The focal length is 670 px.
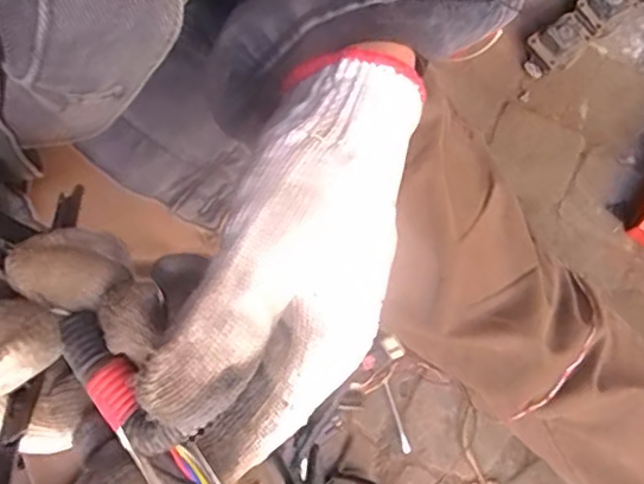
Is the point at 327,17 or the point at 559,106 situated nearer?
the point at 327,17

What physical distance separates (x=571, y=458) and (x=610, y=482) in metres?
0.043

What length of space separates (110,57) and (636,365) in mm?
627

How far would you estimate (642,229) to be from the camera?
84.9cm

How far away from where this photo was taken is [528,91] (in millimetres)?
915

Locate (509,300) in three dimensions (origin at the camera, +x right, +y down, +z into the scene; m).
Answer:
(0.163, 0.050, 0.585)

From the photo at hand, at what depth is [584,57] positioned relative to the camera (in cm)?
91.3

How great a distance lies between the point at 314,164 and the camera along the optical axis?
20.9cm

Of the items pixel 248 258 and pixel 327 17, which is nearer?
pixel 248 258

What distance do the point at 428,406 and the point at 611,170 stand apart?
39.9cm

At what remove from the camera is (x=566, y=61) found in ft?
2.862

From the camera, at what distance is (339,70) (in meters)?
0.234

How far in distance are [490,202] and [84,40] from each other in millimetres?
454

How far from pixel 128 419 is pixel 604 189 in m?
0.821

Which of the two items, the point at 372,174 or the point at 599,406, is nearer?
the point at 372,174

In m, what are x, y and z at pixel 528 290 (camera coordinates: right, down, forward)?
(0.180, 0.041, 0.584)

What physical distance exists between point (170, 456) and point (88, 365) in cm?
3.8

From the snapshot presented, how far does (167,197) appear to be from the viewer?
454 millimetres

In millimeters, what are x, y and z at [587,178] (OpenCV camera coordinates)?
(362, -87, 892)

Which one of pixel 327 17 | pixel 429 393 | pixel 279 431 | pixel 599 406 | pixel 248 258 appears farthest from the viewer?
pixel 429 393

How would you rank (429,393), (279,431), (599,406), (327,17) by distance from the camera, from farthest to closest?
(429,393), (599,406), (327,17), (279,431)

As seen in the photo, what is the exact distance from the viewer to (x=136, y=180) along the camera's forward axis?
43.0 cm

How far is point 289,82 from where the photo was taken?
261mm
